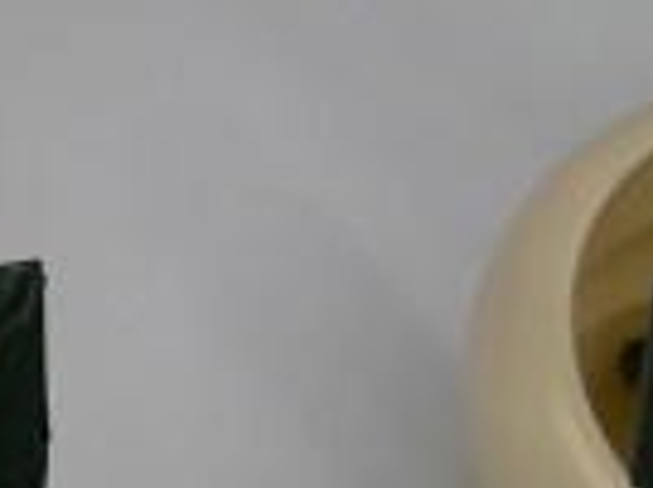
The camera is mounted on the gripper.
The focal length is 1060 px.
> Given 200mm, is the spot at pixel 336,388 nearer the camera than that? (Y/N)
N
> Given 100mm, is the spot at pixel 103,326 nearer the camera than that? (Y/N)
N
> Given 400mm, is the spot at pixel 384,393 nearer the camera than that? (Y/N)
Y
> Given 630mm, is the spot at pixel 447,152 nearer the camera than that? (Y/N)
Y
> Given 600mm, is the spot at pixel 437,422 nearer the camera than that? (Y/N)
Y
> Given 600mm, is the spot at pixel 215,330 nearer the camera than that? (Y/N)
Y
